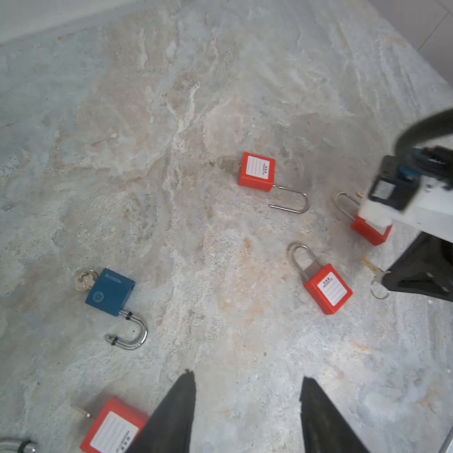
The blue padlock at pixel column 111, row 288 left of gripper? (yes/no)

yes

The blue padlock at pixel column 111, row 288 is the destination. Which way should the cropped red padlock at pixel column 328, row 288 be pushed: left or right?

left

